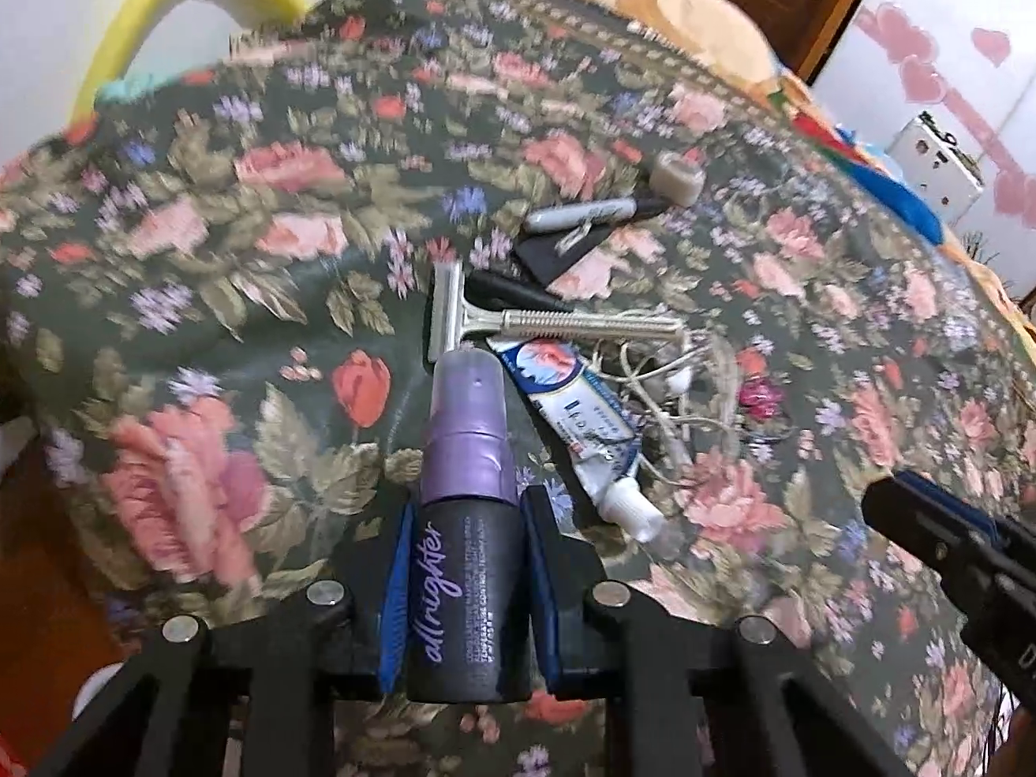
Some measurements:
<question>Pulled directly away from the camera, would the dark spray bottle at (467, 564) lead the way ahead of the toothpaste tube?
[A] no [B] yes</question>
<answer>A</answer>
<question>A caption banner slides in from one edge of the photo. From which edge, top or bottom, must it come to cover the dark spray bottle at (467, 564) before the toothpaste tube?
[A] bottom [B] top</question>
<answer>A</answer>
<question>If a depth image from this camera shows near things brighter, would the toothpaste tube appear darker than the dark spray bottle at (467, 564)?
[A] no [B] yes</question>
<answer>B</answer>
